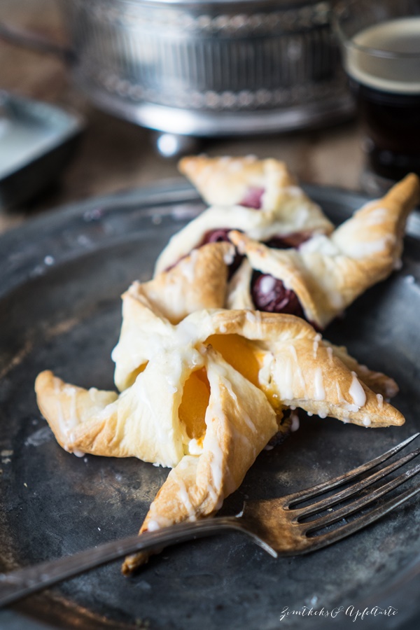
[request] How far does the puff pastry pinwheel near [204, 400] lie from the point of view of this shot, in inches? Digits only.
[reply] 13.3
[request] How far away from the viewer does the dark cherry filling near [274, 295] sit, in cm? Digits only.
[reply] 37.1
